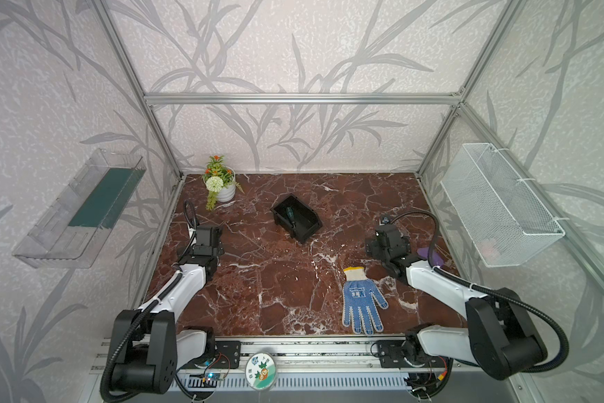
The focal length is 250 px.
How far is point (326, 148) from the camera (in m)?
1.183
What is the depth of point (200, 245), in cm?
69.2
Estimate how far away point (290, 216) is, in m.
1.046
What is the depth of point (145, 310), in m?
0.449
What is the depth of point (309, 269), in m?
0.927
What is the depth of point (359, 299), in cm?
85.7
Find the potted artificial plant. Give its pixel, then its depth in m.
(218, 179), 0.990 m
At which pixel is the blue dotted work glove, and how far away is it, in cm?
(360, 295), 86.1 cm
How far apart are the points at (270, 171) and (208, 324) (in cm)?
72.5
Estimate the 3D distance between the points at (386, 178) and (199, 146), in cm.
88.7
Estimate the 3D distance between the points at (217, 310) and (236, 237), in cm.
27.9
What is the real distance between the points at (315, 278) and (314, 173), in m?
0.526
